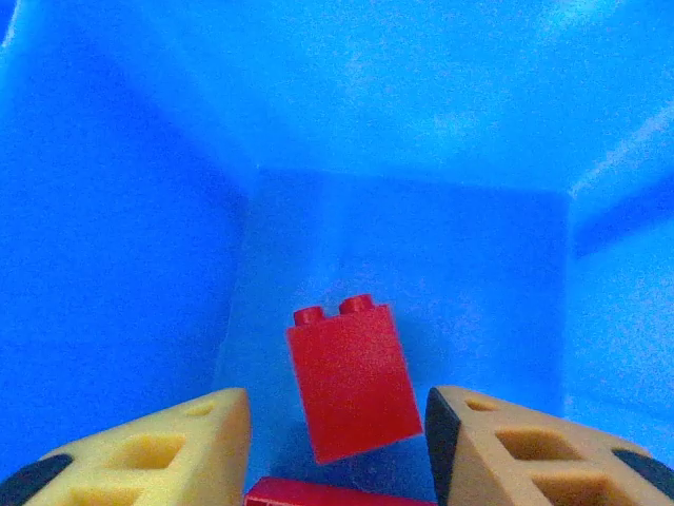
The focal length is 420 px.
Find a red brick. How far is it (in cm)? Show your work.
Position in the image: (353, 381)
Opposite edges: (336, 314), (370, 450)
Apparent size = sqrt((370 - 336)^2 + (450 - 314)^2) = 140 px
Actual size: about 4.0 cm
Depth = focal length * actual size / apparent size = 420 * 4.0 / 140 = 12.0 cm
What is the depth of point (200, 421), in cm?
7.4
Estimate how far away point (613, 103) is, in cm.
11.0
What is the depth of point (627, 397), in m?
0.110
